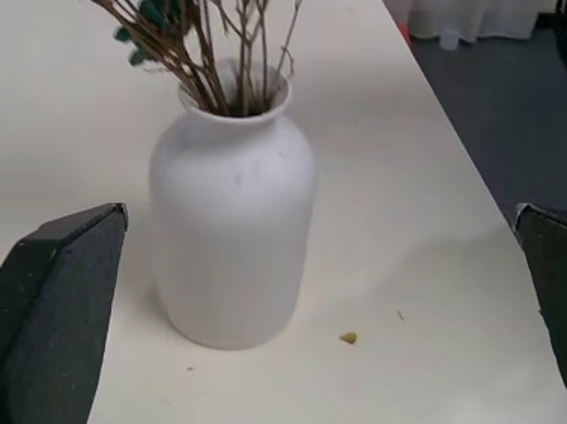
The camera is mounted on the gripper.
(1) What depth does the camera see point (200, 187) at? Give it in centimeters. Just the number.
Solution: 23.3
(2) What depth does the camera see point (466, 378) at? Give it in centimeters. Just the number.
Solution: 30.1
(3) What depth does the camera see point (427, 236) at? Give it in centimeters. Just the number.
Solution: 36.3
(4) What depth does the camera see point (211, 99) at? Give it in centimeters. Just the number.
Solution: 23.4
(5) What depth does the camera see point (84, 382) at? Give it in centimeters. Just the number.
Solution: 8.2
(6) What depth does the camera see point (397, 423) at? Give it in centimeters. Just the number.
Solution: 28.4
